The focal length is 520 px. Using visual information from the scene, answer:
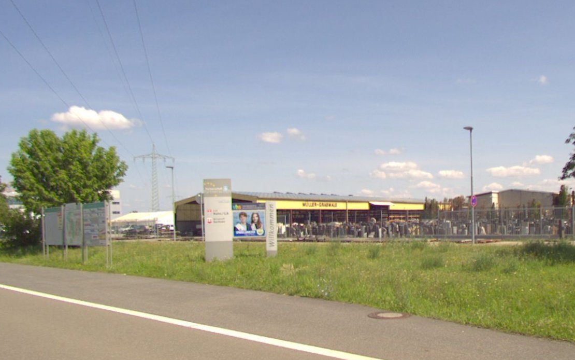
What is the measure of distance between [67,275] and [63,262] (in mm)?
4991

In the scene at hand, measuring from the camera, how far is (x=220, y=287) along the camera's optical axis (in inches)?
580

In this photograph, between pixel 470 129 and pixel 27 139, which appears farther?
pixel 27 139

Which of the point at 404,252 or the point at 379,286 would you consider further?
the point at 404,252

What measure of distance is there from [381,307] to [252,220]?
10320 millimetres

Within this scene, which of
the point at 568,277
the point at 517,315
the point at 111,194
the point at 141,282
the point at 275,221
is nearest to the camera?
the point at 517,315

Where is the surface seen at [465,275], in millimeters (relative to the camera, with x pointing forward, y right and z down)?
(11963, 4327, 2248)

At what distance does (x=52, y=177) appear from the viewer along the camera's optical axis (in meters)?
32.1

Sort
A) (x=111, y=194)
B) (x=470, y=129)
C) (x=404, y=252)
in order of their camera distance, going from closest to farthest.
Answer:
(x=404, y=252)
(x=470, y=129)
(x=111, y=194)

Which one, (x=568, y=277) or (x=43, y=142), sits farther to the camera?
(x=43, y=142)

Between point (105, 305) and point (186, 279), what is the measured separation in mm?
5111

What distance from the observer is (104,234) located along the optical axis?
22292mm

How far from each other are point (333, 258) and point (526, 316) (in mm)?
10032

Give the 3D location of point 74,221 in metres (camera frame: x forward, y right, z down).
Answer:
(25.02, -9.50, 1.89)

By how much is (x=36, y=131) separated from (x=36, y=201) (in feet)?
13.0

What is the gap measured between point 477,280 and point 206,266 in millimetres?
10666

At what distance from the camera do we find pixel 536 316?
26.9 ft

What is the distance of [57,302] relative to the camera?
1252cm

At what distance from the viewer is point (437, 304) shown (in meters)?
10.1

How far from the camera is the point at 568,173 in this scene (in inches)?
556

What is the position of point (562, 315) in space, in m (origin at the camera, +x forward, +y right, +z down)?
(7.80, 4.50, 2.14)

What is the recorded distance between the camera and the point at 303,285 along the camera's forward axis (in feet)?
42.7

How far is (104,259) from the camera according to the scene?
25702mm
